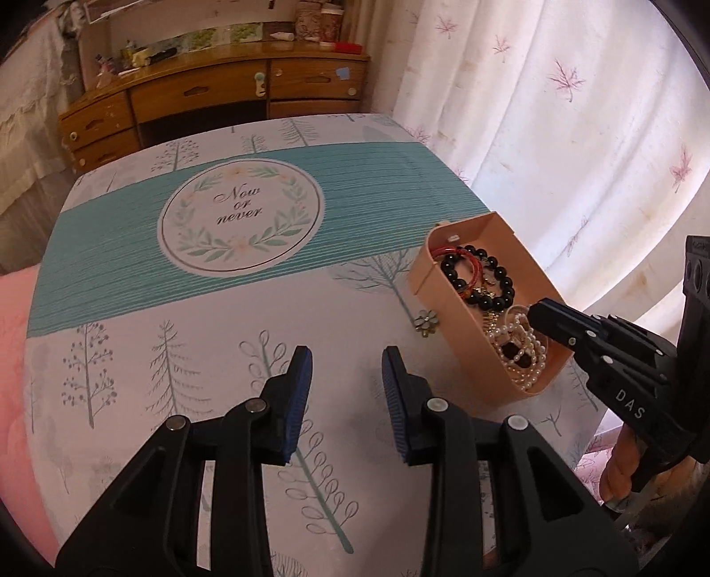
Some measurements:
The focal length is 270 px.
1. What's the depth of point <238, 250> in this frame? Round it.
26 cm.
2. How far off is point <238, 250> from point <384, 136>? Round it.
35 cm.
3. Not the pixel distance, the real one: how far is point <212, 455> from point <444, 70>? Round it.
75 cm.
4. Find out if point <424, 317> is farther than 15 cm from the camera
Yes.
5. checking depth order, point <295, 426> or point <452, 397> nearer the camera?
Point <295, 426>.
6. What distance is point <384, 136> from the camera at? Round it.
44 cm.
